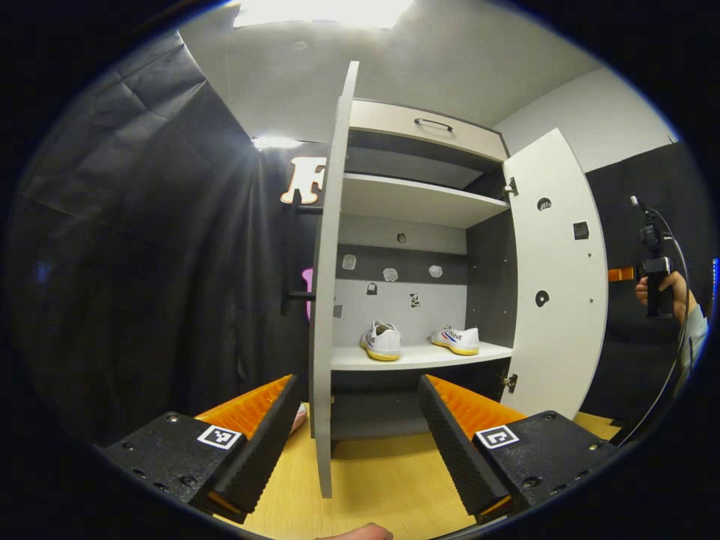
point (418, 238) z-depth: 80.0 centimeters
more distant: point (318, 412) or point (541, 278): Point (541, 278)
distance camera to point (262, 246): 104.0 centimeters
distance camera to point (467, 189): 78.7 centimeters
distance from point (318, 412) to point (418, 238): 71.7 centimeters
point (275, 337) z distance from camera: 99.4 centimeters
